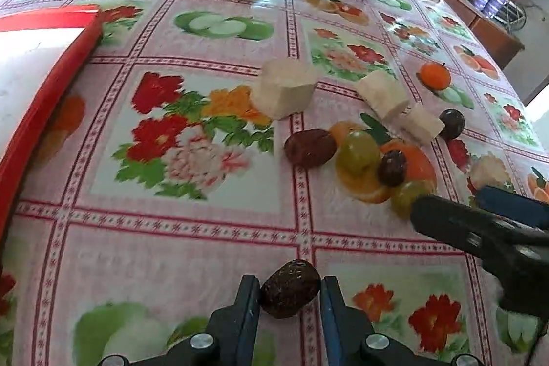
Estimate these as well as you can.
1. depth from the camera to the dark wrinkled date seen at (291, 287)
~11.6 cm.
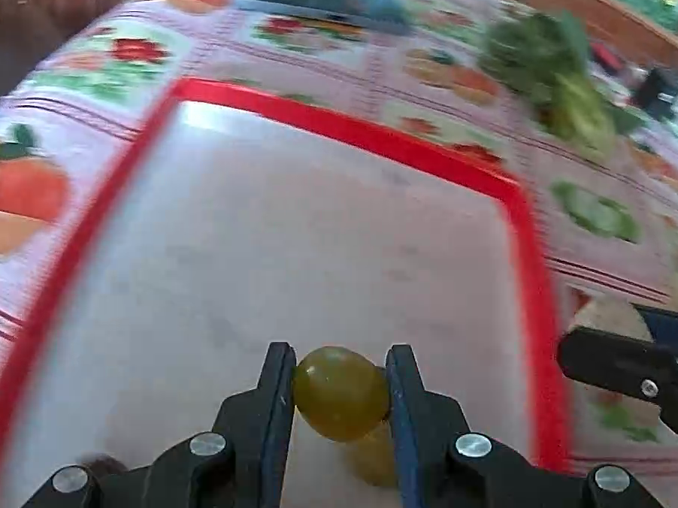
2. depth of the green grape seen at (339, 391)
~10.7 cm.
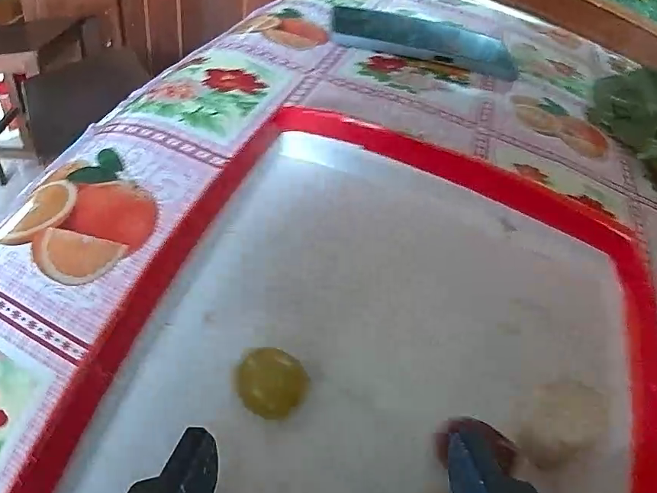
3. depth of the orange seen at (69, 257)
~17.9 cm.
